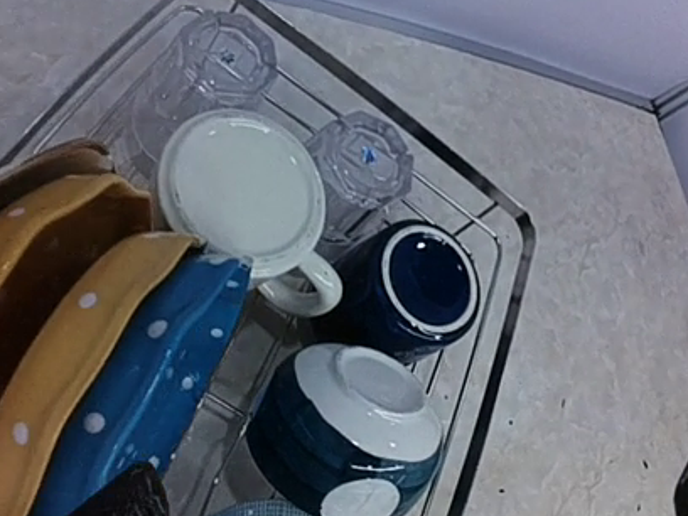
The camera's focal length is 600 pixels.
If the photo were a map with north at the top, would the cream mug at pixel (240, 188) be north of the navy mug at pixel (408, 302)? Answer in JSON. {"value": "yes"}
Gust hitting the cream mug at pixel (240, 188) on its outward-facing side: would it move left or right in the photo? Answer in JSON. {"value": "right"}
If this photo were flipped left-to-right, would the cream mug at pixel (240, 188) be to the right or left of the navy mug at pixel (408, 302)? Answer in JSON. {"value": "right"}
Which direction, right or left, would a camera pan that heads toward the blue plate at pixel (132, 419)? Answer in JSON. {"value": "left"}
